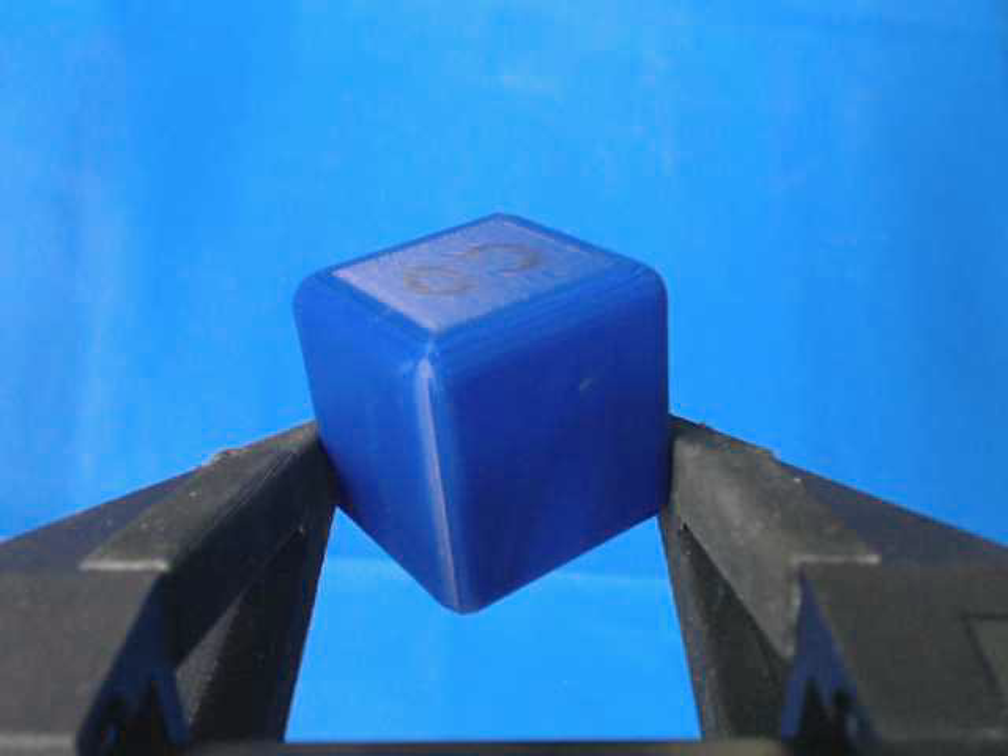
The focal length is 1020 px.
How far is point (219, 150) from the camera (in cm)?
41.1
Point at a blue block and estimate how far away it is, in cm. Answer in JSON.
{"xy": [489, 363], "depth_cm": 10.1}
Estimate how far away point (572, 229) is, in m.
0.421
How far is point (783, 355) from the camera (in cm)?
41.9
